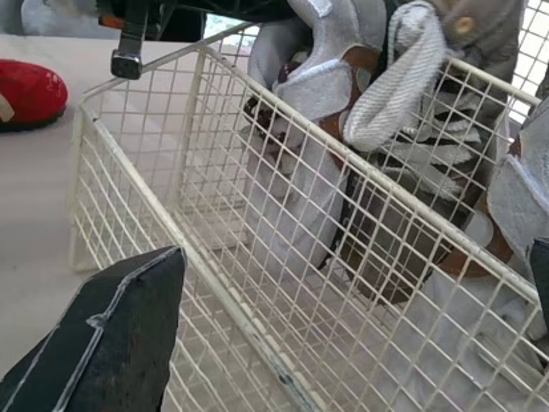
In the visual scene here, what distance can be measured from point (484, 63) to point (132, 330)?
21.9 centimetres

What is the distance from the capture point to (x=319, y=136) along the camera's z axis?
214 millimetres

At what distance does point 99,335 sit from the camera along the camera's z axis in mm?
67

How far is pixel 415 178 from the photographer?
249mm

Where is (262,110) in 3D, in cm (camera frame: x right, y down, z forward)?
(-0.5, -4.4, 24.4)

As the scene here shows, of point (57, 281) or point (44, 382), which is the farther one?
point (57, 281)

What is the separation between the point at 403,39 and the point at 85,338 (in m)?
0.201

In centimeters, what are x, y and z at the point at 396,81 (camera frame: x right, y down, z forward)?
(5.3, -5.4, 22.2)

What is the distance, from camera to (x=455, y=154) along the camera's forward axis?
24.2 cm

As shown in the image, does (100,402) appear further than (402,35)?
No

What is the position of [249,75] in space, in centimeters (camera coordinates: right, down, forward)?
(-1.2, -6.1, 24.4)

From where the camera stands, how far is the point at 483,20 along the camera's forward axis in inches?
8.76

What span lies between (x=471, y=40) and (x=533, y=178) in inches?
3.97

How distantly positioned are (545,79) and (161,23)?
17.0 cm

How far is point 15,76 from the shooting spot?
418mm

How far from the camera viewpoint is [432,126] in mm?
245

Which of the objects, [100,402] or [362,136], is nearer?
[100,402]

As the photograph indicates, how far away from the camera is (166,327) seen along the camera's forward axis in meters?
0.094

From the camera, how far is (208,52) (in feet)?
0.864

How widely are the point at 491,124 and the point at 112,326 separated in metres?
0.215

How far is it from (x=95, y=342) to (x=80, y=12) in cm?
19.5
